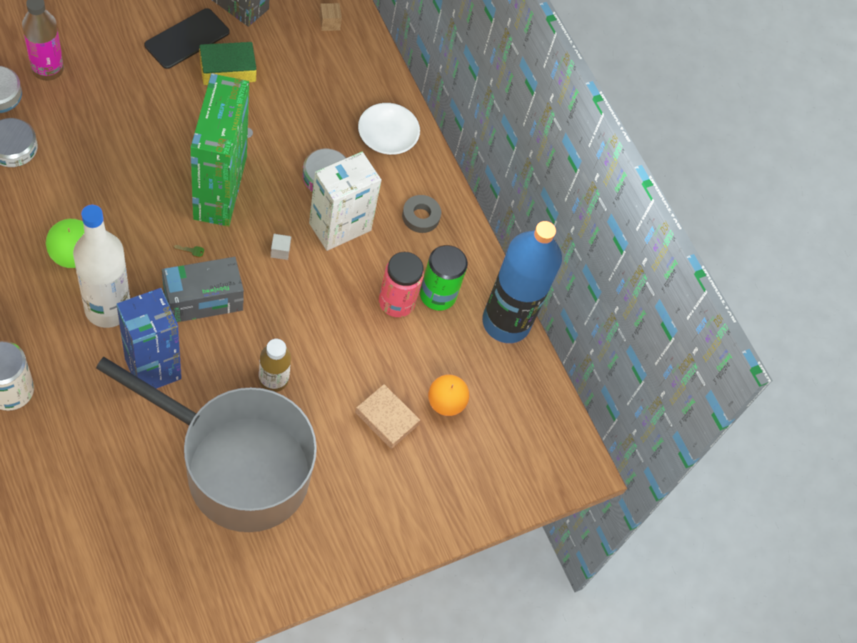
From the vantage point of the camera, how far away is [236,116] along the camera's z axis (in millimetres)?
2124

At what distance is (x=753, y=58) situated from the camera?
3641 millimetres

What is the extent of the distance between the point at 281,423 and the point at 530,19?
31.12 inches

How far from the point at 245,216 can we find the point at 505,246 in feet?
1.87

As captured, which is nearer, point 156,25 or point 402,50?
point 156,25

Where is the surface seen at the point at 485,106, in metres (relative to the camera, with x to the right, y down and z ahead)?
(0.108, -0.408, 2.483)

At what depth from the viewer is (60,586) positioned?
1968mm

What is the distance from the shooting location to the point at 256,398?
81.07 inches

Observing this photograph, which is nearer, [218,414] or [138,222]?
[218,414]

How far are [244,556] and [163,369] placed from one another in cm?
32.4

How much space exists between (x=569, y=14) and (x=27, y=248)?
1910mm

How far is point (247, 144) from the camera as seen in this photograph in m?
2.37

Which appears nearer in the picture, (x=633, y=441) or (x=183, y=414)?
(x=183, y=414)

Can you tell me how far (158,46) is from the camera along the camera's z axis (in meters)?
2.43

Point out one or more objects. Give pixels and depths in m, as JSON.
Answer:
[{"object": "jar", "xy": [401, 284], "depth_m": 2.150}, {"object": "box", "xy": [203, 288], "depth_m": 2.145}]

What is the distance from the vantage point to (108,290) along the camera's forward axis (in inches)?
81.10

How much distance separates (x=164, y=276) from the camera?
7.039ft

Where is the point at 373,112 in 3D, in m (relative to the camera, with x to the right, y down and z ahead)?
(-0.101, -0.388, 2.423)
